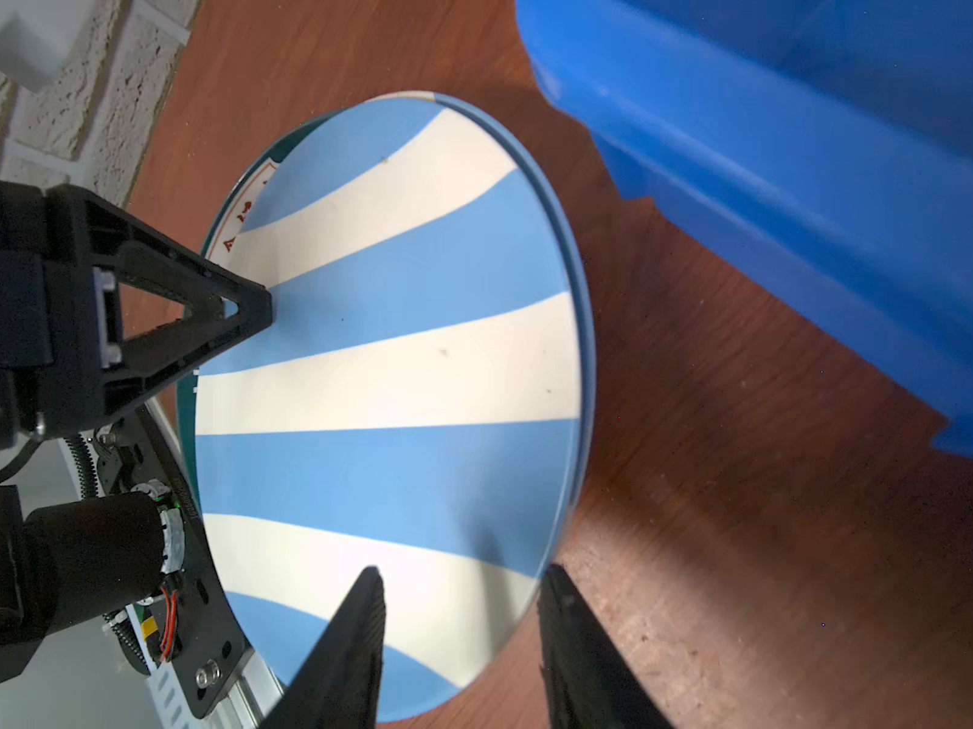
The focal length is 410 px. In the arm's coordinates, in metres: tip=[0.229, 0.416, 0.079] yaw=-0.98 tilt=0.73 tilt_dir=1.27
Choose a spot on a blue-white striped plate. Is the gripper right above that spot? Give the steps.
Blue-white striped plate: pixel (393, 423)
Going straight down, the gripper lands at: (485, 564)
Gap right in the image ≈ -0.038 m
Gap up in the image ≈ 0.033 m
Image right, in the arm's axes = (cos(yaw), sin(yaw)) = (cos(-0.98), sin(-0.98)) = (0.557, -0.830)
Image up, in the arm's axes = (-sin(yaw), cos(yaw)) = (0.830, 0.557)
Move = gap right × image right + gap up × image up = -0.038 × (0.557, -0.830) + 0.033 × (0.830, 0.557) = (0.006, 0.050) m
Target = tip + move = (0.229, 0.416) + (0.006, 0.050) = (0.235, 0.466) m
Distance to move = √(0.006² + 0.050²) = 0.050 m
Lined up (within 0.02 m)? 0.050 ≥ 0.02, so no
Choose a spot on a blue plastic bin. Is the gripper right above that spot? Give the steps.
Blue plastic bin: pixel (847, 140)
Going straight down, the gripper lands at: (485, 564)
Gap right in the image ≈ 0.065 m
Gap up in the image ≈ 0.067 m
Image right, in the arm's axes = (cos(yaw), sin(yaw)) = (cos(-0.98), sin(-0.98)) = (0.557, -0.830)
Image up, in the arm's axes = (-sin(yaw), cos(yaw)) = (0.830, 0.557)
Move = gap right × image right + gap up × image up = 0.065 × (0.557, -0.830) + 0.067 × (0.830, 0.557) = (0.092, -0.017) m
Target = tip + move = (0.229, 0.416) + (0.092, -0.017) = (0.321, 0.399) m
Distance to move = √(0.092² + (-0.017)²) = 0.094 m
Lined up (within 0.02 m)? 0.094 ≥ 0.02, so no
